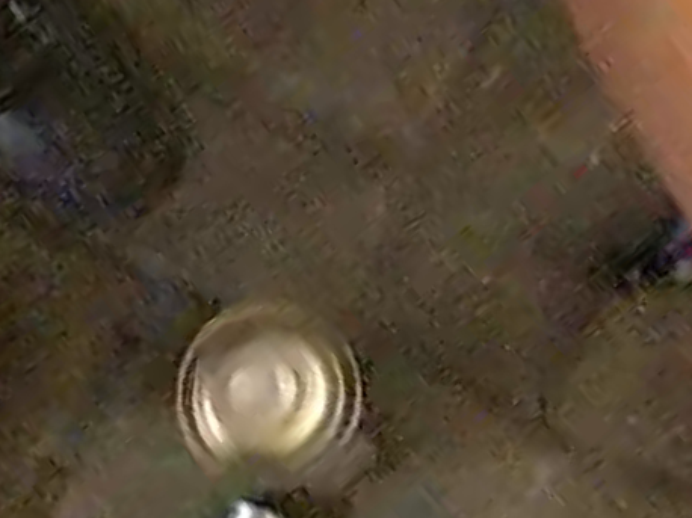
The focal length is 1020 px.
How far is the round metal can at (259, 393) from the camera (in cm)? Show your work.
Edges: (175, 392), (365, 392)
Real size ≈ 6.3 cm
Size in the image = 365 - 175 = 190 px
Depth = focal length * real size / size in the image = 1020 * 6.3 / 190 = 33.8 cm
